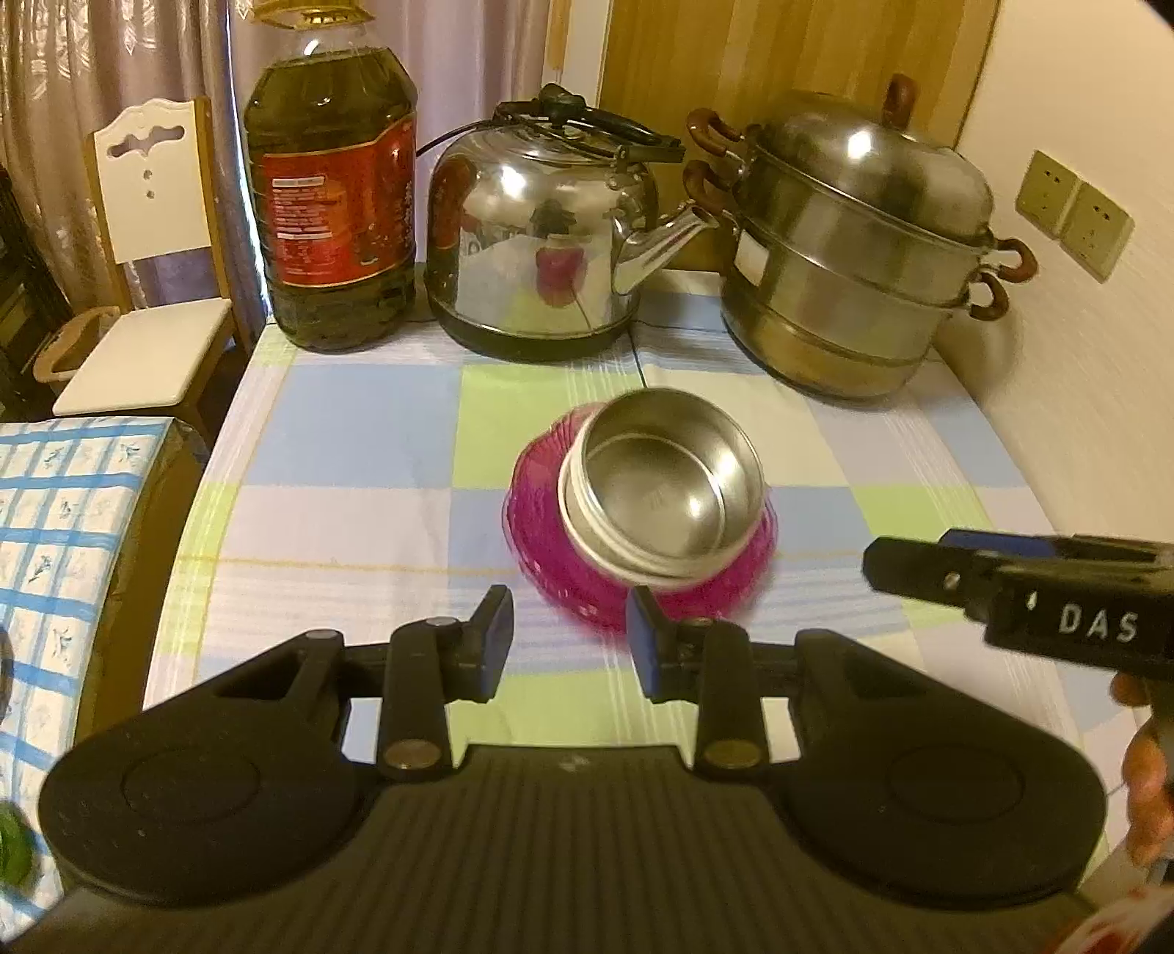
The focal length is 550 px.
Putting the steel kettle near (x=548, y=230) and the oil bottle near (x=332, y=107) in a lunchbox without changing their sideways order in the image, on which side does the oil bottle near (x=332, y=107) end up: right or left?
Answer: left
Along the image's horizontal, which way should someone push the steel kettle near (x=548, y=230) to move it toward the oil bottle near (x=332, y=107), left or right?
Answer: left
